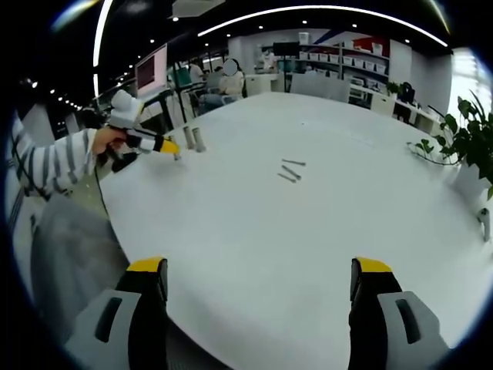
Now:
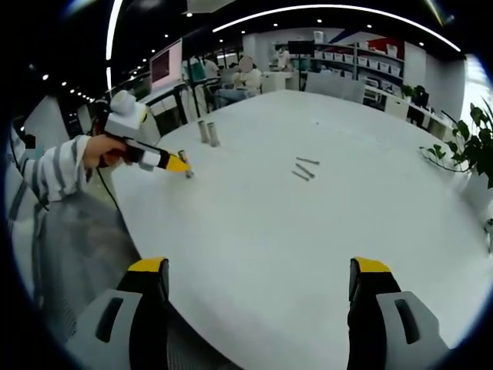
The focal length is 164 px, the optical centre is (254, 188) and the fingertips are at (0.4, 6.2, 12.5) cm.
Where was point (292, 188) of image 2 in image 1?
[280, 190]
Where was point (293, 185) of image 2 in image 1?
[281, 187]
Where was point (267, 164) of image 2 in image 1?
[253, 167]
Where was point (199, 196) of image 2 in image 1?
[187, 200]
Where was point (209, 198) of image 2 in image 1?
[197, 202]
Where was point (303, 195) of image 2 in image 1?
[291, 196]
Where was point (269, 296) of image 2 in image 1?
[263, 299]
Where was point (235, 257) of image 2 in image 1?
[226, 261]
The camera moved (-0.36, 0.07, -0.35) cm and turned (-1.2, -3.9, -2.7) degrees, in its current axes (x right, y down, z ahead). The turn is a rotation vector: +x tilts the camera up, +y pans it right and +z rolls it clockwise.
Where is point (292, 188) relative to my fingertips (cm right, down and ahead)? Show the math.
Same point in image 1: (280, 190)
Lens distortion: small
Without the rotation = (280, 190) rotated by (1.2, 3.9, 2.7) degrees = (292, 188)
Disparity in x = 292 - 292 = 0 px, too small to triangulate
Estimated depth ~ 27.9 cm
Right of the camera ~ 6.7 cm
Down from the camera ~ -0.1 cm
From the fingertips = (right, down, depth) - fingertips = (6.7, -0.1, 27.9) - (0.4, 6.2, 12.5) = (6.3, -6.3, 15.4) cm
Between the fingers? no
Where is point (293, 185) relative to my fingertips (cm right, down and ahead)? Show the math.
Same point in image 1: (281, 187)
Lens distortion: small
Without the rotation = (281, 187) rotated by (1.2, 3.9, 2.7) degrees = (293, 185)
Disparity in x = 293 - 293 = 0 px, too small to triangulate
Estimated depth ~ 28.4 cm
Right of the camera ~ 7.0 cm
Down from the camera ~ -0.6 cm
From the fingertips = (right, down, depth) - fingertips = (7.0, -0.6, 28.4) - (0.4, 6.2, 12.5) = (6.6, -6.8, 15.9) cm
Between the fingers? no
